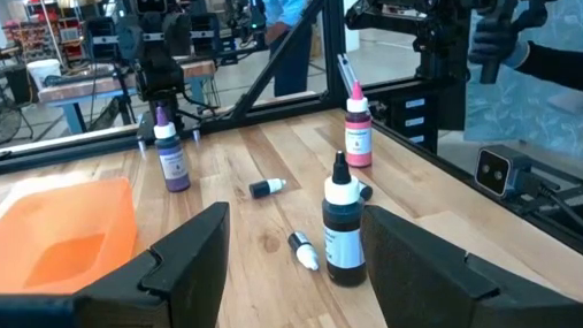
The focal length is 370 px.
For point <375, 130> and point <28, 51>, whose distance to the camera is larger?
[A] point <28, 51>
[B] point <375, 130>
[A] point <28, 51>
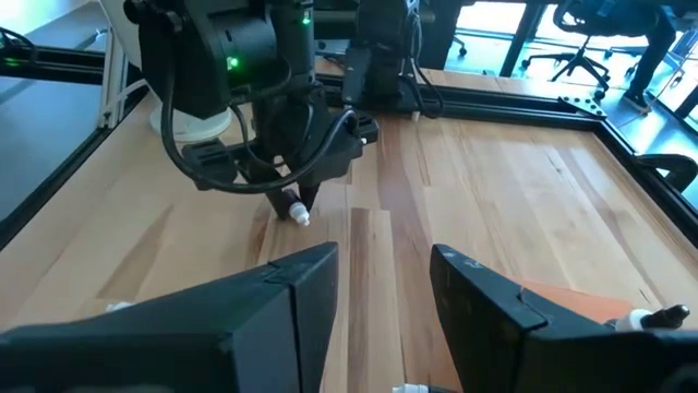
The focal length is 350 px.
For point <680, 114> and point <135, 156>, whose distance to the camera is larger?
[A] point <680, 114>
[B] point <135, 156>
[A] point <680, 114>
